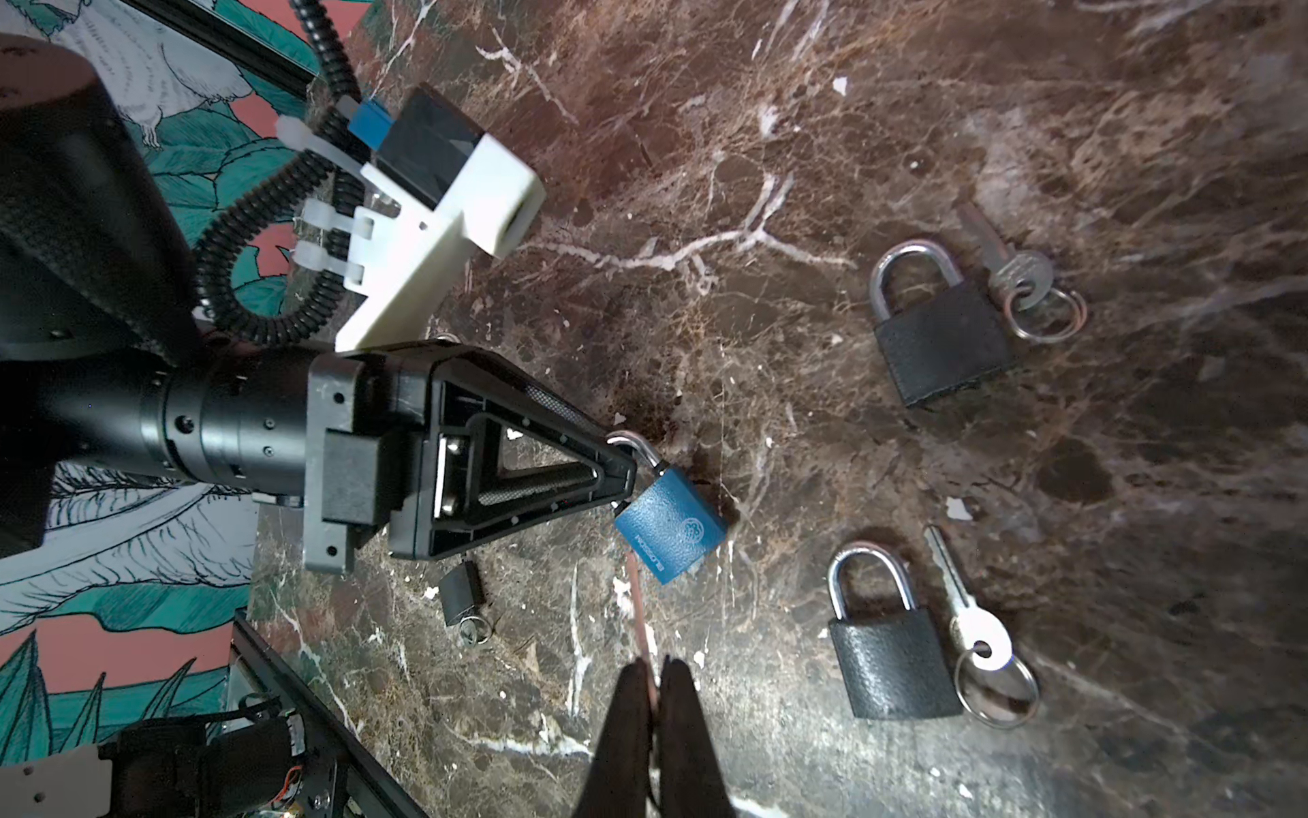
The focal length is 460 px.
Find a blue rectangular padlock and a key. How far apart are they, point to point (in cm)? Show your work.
Blue rectangular padlock: at (670, 523), depth ≈ 18.9 cm
Key: at (974, 626), depth ≈ 13.9 cm
Gap across the image ≈ 9.3 cm
Depth gap = 18.9 - 13.9 = 5.0 cm
Distance = sqrt(gap across the image^2 + depth gap^2) = sqrt(9.3^2 + 5.0^2) = 10.6 cm
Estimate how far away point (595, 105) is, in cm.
27.2
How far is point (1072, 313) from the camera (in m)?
0.133
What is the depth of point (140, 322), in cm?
13.6
